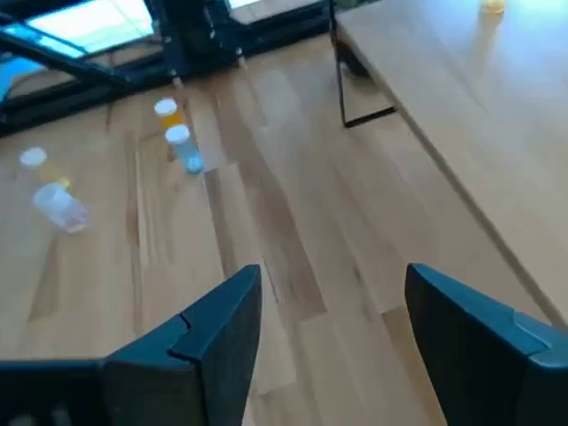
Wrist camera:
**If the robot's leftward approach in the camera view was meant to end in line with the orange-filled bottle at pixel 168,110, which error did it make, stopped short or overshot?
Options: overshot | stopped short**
stopped short

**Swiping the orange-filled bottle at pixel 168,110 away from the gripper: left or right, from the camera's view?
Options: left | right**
left

